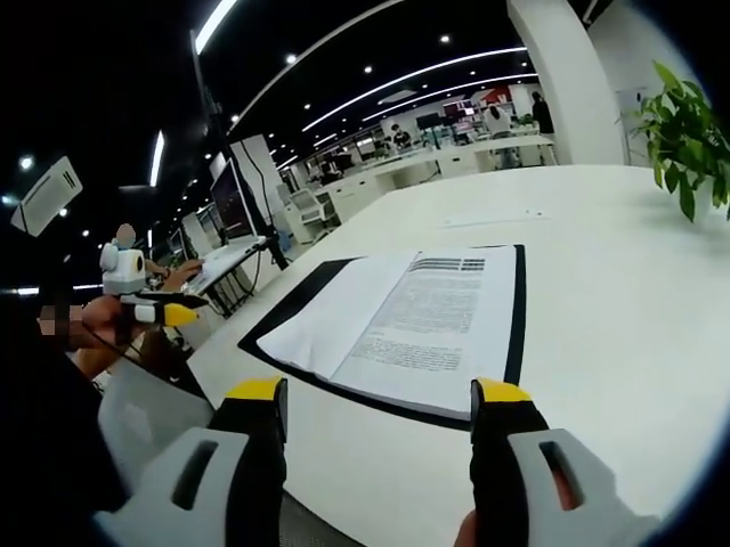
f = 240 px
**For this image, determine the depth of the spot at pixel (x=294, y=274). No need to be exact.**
Estimated at 66 cm.

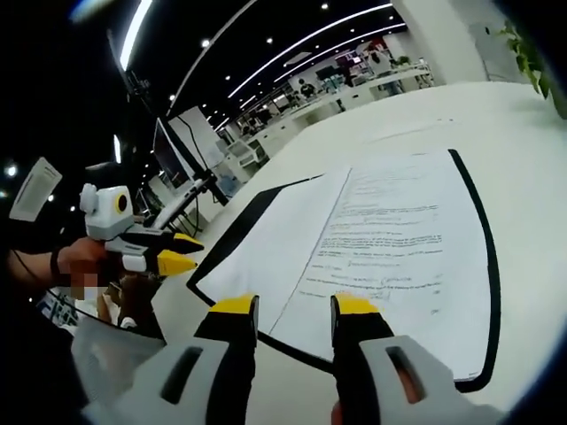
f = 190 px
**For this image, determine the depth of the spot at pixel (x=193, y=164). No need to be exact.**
Estimated at 60 cm.

